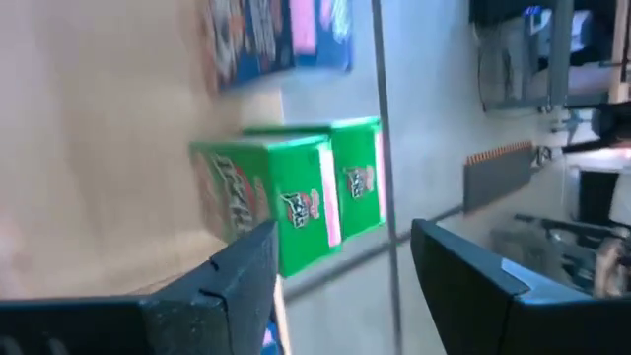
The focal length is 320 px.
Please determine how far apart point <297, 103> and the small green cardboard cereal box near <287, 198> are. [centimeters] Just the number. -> 140.1
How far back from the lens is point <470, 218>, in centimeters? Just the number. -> 275.5
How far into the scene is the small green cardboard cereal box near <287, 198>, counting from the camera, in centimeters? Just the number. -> 16.1
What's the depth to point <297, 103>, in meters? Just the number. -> 1.511
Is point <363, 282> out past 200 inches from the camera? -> No
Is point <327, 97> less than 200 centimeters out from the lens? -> Yes
